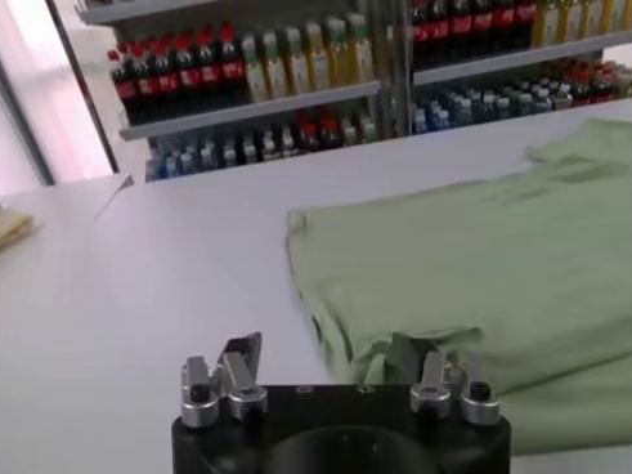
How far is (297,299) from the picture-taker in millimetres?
389

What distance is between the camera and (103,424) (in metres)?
0.296

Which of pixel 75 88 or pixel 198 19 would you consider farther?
pixel 75 88

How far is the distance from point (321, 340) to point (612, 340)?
0.207 m

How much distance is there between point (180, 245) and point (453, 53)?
4.241 feet

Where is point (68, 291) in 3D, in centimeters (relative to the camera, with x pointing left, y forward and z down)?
(27.1, 45.1, 6.0)

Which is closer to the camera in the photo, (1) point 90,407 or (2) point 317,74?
(1) point 90,407

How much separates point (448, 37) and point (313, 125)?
52.6cm

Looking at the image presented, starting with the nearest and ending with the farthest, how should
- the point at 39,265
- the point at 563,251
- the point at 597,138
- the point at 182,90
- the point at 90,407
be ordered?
the point at 90,407 → the point at 563,251 → the point at 39,265 → the point at 597,138 → the point at 182,90

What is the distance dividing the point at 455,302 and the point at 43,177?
7.710ft

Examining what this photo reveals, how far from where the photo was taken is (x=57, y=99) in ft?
6.567

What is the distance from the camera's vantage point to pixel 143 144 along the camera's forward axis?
1.805 m

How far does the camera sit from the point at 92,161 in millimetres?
2157

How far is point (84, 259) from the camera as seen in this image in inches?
20.01

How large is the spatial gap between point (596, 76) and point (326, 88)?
97.3cm

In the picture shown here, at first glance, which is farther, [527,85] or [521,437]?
[527,85]

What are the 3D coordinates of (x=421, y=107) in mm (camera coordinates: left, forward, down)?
(-402, 1644, -493)

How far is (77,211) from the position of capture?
637 mm

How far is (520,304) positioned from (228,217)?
355mm

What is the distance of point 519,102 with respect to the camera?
1522 mm

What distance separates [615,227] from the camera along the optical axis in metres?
0.415

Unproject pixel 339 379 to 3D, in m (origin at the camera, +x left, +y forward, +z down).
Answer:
(-0.016, 0.304, 0.102)

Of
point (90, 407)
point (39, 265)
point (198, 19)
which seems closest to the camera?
point (90, 407)
